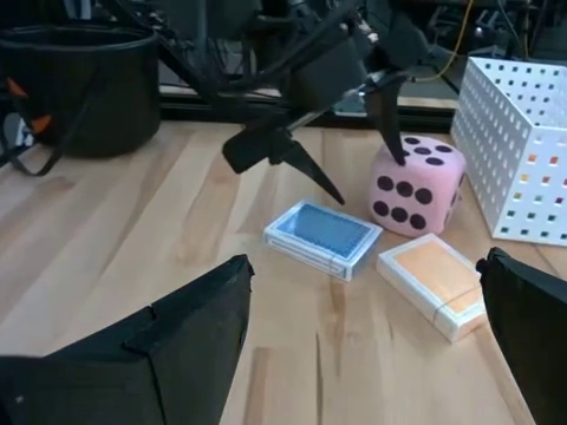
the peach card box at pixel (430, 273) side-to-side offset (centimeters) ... right: 6.5
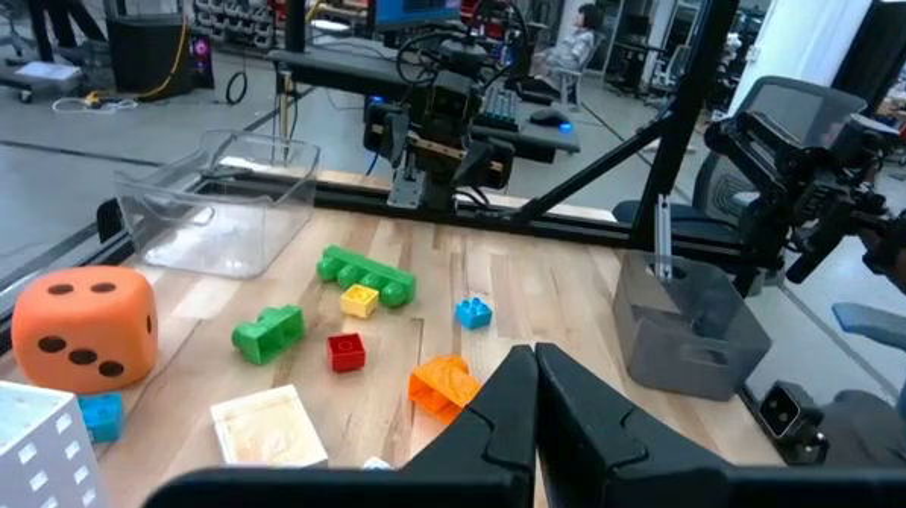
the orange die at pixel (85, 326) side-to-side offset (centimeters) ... left: 32.4
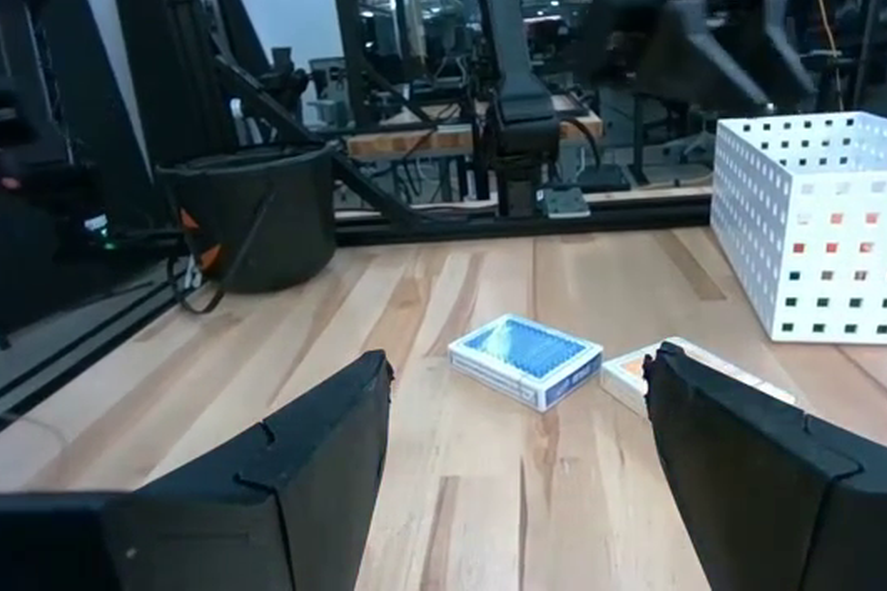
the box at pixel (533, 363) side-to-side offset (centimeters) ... right: 2.8
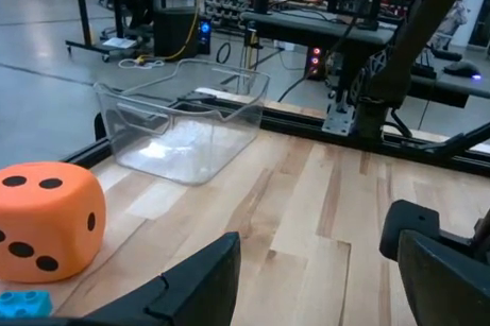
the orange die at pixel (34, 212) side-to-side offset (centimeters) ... left: 20.9
